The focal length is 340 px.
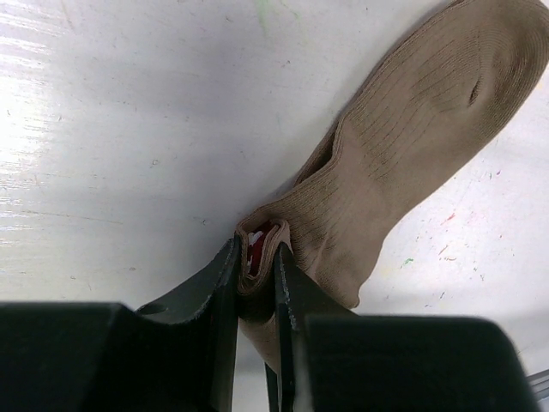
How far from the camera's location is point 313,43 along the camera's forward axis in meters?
0.126

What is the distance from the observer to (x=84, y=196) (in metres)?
0.120

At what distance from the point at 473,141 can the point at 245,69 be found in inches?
5.35

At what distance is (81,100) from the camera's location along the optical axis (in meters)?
0.105

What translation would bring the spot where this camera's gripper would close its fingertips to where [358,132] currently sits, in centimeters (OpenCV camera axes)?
(4.5, -5.2, 0.5)

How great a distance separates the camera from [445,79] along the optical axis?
6.22 inches

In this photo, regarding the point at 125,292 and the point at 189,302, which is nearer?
the point at 189,302

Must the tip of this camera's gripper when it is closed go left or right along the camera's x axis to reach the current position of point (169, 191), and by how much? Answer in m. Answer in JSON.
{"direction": "left", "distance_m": 0.035}

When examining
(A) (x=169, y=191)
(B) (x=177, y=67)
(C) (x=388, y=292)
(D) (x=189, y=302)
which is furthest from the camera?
(C) (x=388, y=292)

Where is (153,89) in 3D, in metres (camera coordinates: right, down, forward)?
(-0.040, -0.040, 0.112)

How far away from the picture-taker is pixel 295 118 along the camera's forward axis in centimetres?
13.9

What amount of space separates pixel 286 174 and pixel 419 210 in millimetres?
97

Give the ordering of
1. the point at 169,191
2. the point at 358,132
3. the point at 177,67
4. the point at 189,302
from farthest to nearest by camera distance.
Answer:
the point at 358,132
the point at 169,191
the point at 177,67
the point at 189,302

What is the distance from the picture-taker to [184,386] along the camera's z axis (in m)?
0.063

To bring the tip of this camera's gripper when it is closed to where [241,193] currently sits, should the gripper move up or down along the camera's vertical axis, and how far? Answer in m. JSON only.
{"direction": "up", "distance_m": 0.024}

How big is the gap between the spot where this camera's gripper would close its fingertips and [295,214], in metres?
0.023

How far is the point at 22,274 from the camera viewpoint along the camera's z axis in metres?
0.124

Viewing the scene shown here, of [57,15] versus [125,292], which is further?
[125,292]

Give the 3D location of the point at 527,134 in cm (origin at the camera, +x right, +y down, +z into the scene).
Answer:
(15.8, -4.6, 20.6)

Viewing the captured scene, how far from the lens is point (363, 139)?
157 mm

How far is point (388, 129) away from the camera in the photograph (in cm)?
16.0

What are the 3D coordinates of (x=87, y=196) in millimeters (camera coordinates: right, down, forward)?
(-67, -4, 120)

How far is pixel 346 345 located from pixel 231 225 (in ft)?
0.398

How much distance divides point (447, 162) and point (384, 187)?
4.1 centimetres

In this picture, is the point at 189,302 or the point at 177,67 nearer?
the point at 189,302

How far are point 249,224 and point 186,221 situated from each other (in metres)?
0.027

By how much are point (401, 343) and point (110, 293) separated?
0.141 m
